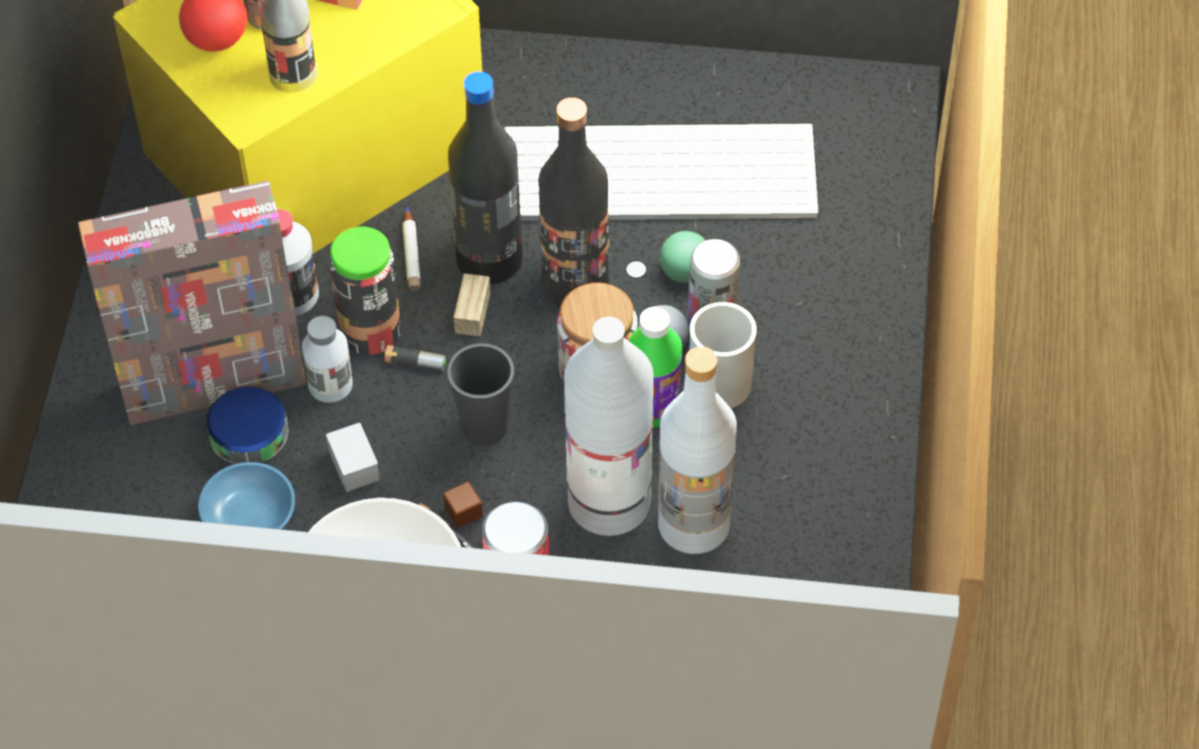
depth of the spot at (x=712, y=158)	3.12 m
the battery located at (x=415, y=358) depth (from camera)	2.96 m
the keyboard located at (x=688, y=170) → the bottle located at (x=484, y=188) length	0.31 m
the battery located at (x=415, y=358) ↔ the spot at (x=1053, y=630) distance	1.06 m
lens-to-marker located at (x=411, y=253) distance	3.04 m
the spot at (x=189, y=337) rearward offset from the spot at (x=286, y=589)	0.52 m
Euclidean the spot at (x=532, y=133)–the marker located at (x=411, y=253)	0.22 m
